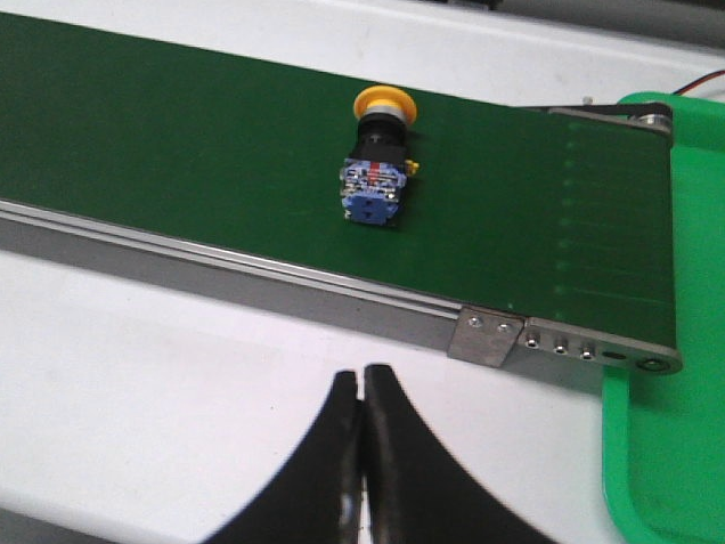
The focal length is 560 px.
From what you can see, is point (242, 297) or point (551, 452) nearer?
point (551, 452)

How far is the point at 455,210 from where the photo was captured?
32.8 centimetres

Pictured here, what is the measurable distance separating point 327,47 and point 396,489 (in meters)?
0.48

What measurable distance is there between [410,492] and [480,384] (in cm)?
29.3

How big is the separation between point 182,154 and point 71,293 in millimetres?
126

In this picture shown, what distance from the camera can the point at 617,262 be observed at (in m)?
0.31

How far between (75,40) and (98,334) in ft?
0.67

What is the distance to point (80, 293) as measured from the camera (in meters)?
0.38

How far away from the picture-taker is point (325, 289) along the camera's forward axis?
317 mm

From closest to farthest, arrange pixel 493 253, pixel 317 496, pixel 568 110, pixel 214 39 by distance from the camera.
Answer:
pixel 317 496 < pixel 493 253 < pixel 568 110 < pixel 214 39

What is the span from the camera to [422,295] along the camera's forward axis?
1.000 feet

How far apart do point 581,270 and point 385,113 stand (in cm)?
14.0

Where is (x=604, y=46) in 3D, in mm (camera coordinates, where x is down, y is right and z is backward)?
(-201, 215, -501)

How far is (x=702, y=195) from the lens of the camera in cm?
42.3

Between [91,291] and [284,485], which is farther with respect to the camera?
[91,291]

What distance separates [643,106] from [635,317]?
6.22 inches

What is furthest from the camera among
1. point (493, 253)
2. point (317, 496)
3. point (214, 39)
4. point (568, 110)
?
point (214, 39)

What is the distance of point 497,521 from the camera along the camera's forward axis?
64 millimetres

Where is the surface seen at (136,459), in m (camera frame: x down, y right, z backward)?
(0.108, -0.131, -0.328)

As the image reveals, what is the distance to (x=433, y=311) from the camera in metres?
0.32

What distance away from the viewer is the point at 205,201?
0.33m

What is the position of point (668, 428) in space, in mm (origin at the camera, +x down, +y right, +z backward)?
(92, 181, -339)

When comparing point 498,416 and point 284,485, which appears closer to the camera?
point 284,485
